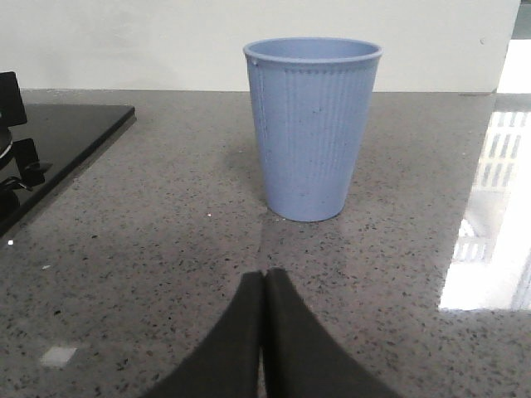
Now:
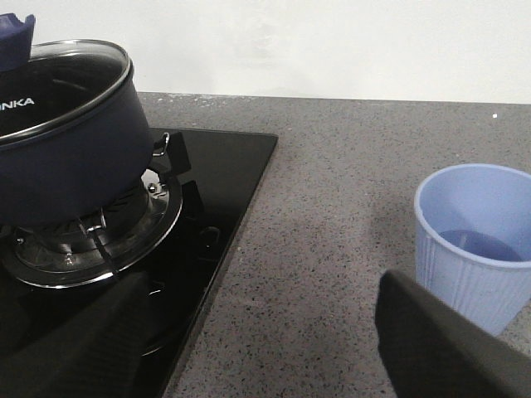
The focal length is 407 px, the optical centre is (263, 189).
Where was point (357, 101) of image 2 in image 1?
[218, 91]
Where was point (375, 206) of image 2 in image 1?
[230, 146]
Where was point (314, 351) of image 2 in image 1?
[153, 241]
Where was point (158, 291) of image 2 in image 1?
out of view
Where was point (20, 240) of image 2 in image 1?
out of view
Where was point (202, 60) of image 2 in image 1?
[56, 49]
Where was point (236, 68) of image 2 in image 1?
[94, 58]
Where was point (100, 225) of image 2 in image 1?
out of view
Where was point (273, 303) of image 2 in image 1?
[109, 212]
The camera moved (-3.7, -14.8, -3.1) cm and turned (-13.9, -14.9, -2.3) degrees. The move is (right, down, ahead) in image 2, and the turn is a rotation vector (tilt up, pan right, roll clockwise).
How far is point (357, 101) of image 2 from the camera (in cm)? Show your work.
In image 1: (218, 91)
Lens distortion: small
With the camera's turn undone = (218, 91) rotated by (13.9, 14.9, 2.3) degrees = (332, -24)
Parallax in y = -24 - 101 = -125 px
Pixels from centre = -24 - 189 = -213 px
Depth = (focal length * move down - pixels from centre * move ahead) / parallax = (407 * (-14.8) - (-213) * (-3.1)) / (-125) = (-6023.6 - 660.3) / (-125) = -6683.9 / (-125) = 53.5 cm
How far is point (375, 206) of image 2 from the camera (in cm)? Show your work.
In image 1: (230, 146)
Lens distortion: small
With the camera's turn undone = (230, 146) rotated by (13.9, 14.9, 2.3) degrees = (342, 40)
Parallax in y = 40 - 206 = -166 px
Pixels from centre = 40 - 189 = -149 px
Depth = (focal length * move down - pixels from centre * move ahead) / parallax = (407 * (-14.8) - (-149) * (-3.1)) / (-166) = (-6023.6 - 461.9) / (-166) = -6485.5 / (-166) = 39.1 cm
